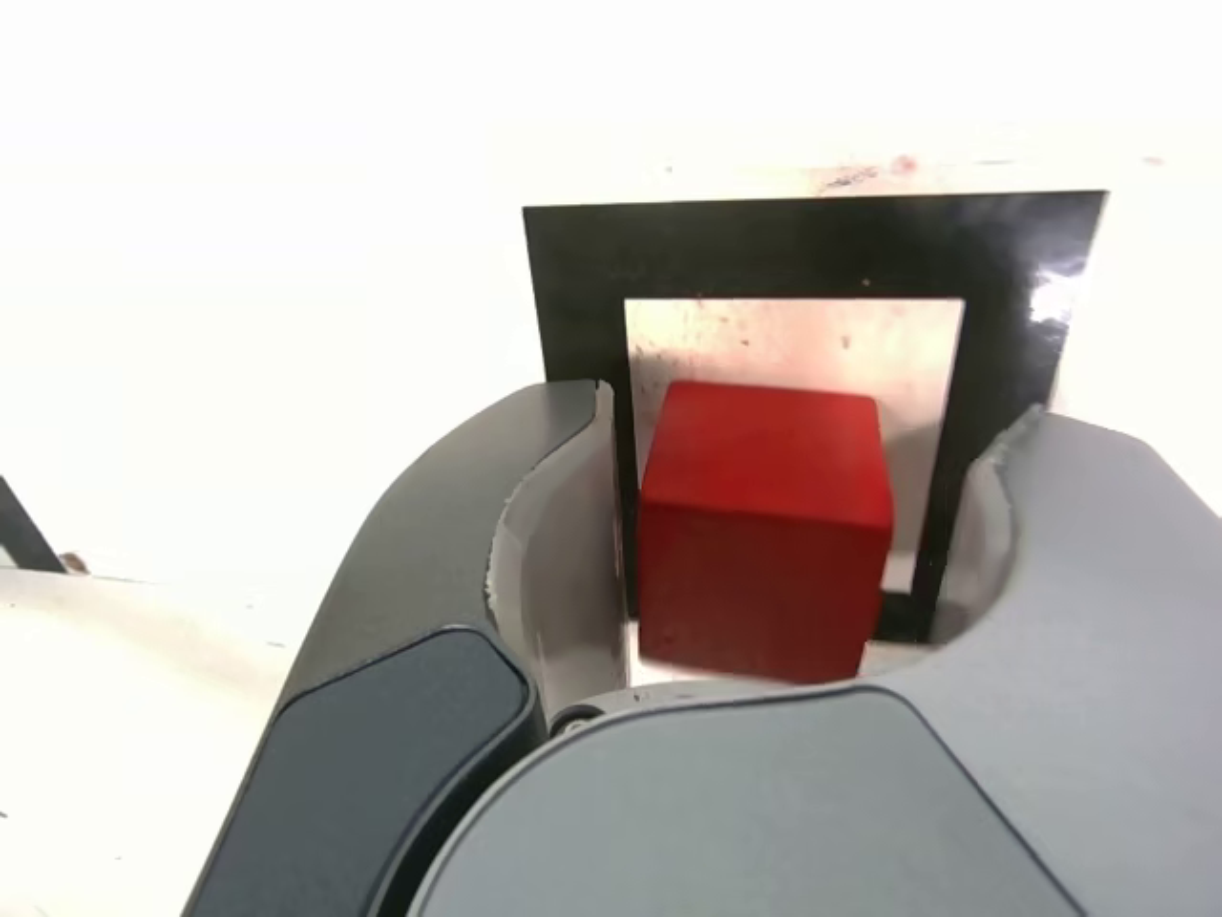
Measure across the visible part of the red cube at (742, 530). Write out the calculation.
Physical span ≈ 3.9 cm
Edges: (639, 522), (889, 543)
Apparent span = √((889 − 639)² + (543 − 522)²) = 251 px
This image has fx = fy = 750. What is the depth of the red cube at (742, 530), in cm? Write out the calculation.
Distance = focal length × physical span / apparent span = 750 × 3.9 / 251 = 11.7 cm
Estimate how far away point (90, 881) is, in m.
0.389
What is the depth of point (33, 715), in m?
0.296
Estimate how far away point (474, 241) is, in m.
0.144
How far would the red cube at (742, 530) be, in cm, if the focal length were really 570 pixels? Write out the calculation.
Distance = focal length × physical span / apparent span = 570 × 3.9 / 251 = 8.9 cm
